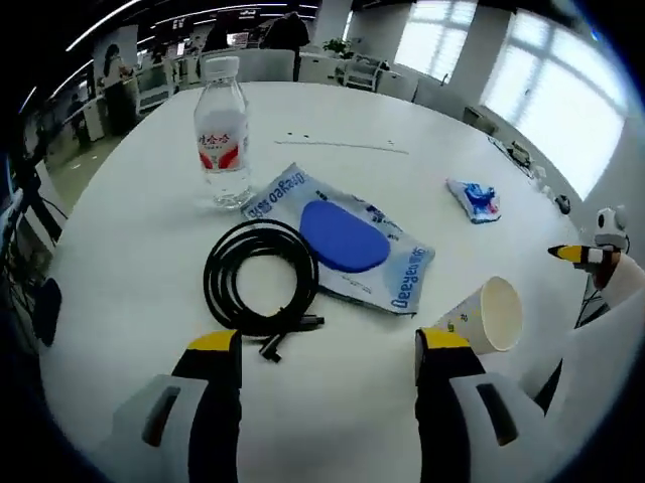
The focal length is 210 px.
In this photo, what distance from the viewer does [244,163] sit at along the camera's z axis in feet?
0.666

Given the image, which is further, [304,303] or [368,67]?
[368,67]

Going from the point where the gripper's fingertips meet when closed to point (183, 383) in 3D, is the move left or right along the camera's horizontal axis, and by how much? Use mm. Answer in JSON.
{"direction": "left", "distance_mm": 51}

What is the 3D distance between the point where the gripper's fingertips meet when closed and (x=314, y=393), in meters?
0.080

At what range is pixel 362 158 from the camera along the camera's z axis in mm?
371

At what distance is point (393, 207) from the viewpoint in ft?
0.982

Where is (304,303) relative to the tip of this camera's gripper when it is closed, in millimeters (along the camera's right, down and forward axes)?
(-18, 4, 51)

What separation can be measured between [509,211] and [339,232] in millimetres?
496

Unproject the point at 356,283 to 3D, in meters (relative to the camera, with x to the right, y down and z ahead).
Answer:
(0.027, 0.043, 0.203)

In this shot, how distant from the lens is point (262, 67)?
0.706m

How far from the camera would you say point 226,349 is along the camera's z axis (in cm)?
8.1

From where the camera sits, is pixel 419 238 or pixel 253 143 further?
pixel 253 143

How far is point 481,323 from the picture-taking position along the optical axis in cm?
11.9

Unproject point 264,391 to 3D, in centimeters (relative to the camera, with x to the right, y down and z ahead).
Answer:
(-5.2, 12.5, 13.5)

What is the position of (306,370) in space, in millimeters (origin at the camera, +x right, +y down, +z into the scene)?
(-18, 111, 154)

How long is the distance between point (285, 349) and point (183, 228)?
0.592 feet

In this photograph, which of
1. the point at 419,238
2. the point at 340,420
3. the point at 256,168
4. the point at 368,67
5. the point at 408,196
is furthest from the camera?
the point at 368,67

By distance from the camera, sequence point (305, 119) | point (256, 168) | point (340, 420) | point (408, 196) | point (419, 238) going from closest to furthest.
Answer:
1. point (340, 420)
2. point (419, 238)
3. point (256, 168)
4. point (408, 196)
5. point (305, 119)

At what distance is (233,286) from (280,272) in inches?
1.96

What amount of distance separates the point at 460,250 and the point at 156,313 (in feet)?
1.282

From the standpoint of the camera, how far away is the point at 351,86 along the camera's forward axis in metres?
2.531

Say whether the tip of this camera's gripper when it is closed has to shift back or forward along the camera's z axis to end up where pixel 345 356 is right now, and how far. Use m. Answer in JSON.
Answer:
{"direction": "forward", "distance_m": 0.043}

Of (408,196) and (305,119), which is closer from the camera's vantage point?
(408,196)

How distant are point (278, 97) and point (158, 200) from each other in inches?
20.11

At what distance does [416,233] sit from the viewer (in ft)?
0.907

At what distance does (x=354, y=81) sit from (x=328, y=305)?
3.301 metres

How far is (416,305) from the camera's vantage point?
175 mm
